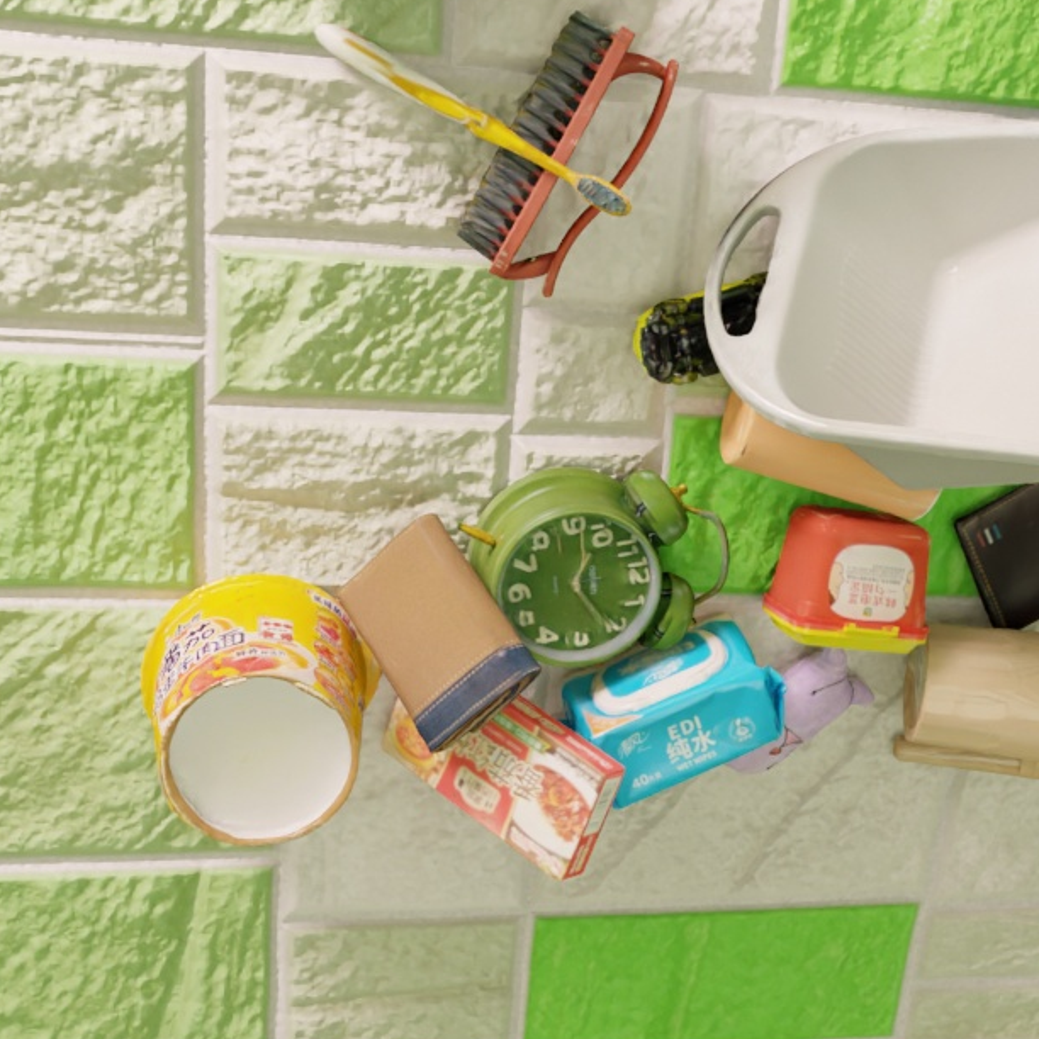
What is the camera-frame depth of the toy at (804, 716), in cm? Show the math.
Edge pixels: (727, 766), (861, 678)
Real size across the line of sight ≈ 10.4 cm
Size in the image = √((861 − 727)² + (766 − 678)²) = 160 px
Focal length ≈ 1560 px
Distance = focal length × real size ÷ size in the image = 1560 × 10.4 ÷ 160 = 101.4 cm
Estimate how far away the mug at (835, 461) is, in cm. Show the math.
Edge pixels: (721, 424), (919, 519)
Real size across the line of sight ≈ 13.0 cm
Size in the image = √((919 − 721)² + (519 − 424)²) = 220 px
Distance = focal length × real size ÷ size in the image = 1560 × 13.0 ÷ 220 = 92.2 cm
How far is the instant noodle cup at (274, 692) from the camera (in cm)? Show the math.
Edge pixels: (259, 573), (259, 845)
Real size across the line of sight ≈ 15.6 cm
Size in the image = 845 − 573 = 272 px
Distance = focal length × real size ÷ size in the image = 1560 × 15.6 ÷ 272 = 89.5 cm
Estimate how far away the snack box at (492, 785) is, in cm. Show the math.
Edge pixels: (396, 700), (596, 841)
Real size across the line of sight ≈ 14.5 cm
Size in the image = √((596 − 396)² + (841 − 700)²) = 245 px
Distance = focal length × real size ÷ size in the image = 1560 × 14.5 ÷ 245 = 92.3 cm
